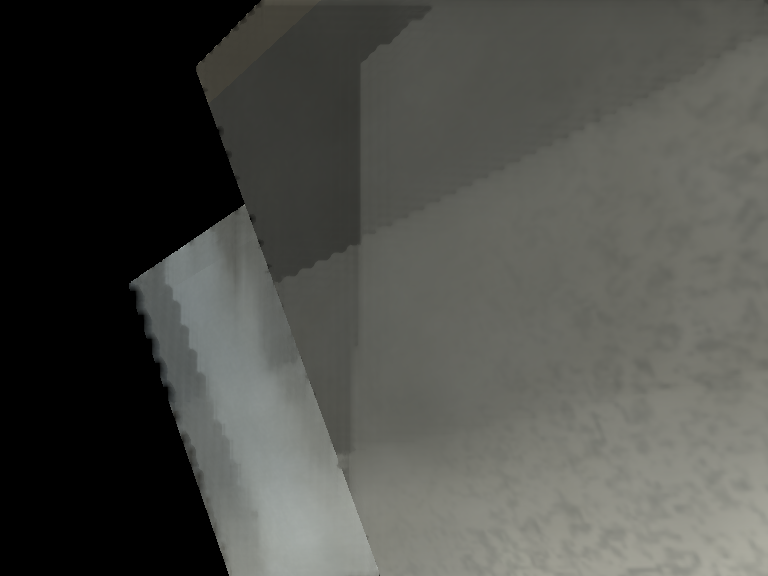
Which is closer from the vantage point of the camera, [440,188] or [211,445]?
[440,188]

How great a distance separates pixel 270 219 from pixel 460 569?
0.869 metres

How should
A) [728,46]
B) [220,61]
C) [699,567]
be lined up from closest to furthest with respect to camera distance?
1. [728,46]
2. [699,567]
3. [220,61]

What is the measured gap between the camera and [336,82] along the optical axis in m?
1.045

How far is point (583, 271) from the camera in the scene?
83.9 cm

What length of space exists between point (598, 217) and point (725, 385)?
30.8 centimetres

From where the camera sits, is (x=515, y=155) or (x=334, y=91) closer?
(x=515, y=155)

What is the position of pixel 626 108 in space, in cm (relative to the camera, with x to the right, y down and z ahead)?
(36.3, -26.9, 76.9)

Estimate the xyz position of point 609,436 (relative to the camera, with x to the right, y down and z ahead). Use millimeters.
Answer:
(377, 248, 858)

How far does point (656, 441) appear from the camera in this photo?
32.24 inches

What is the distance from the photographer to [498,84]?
86.7 centimetres

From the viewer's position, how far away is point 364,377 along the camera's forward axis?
112.6 centimetres

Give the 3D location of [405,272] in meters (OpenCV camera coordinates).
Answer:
(0.043, -0.031, 1.026)

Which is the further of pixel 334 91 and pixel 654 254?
pixel 334 91

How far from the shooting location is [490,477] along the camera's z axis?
3.259 feet

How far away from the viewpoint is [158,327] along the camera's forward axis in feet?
5.871

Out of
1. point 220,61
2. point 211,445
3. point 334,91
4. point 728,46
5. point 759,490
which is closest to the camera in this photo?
point 728,46

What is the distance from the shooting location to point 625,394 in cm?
83.3

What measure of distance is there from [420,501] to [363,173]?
0.700 m

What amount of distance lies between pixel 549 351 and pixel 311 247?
0.557 meters

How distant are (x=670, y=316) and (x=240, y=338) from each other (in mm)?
1175

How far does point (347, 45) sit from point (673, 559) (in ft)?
3.555

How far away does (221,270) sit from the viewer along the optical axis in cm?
155.9
